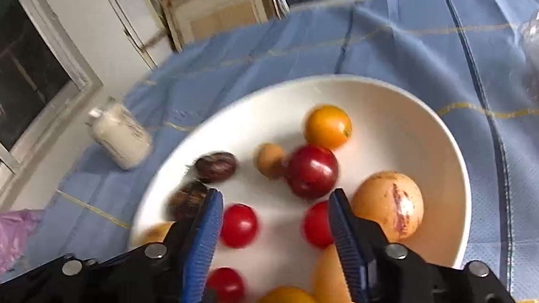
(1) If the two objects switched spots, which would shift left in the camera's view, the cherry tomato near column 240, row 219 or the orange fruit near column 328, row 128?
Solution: the orange fruit
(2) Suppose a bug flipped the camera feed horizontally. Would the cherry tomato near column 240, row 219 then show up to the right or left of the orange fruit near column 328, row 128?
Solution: right
